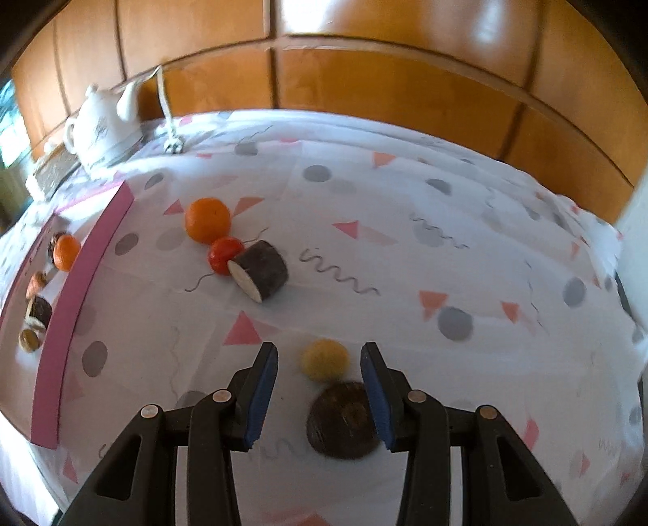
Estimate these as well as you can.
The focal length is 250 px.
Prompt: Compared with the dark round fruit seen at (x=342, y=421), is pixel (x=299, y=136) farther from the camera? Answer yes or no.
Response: Yes

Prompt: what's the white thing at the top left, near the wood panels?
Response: A white teapot or kettle

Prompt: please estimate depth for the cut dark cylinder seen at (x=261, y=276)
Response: 0.152 m

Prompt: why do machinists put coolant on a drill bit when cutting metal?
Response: It carries away heat and reduces friction, so the bit stays sharp longer.

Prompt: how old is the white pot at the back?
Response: Can't tell from the photo

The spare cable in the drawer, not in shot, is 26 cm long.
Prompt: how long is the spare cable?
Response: 26 cm

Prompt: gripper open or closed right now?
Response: Open, jaws apart

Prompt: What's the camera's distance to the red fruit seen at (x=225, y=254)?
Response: 0.168 m

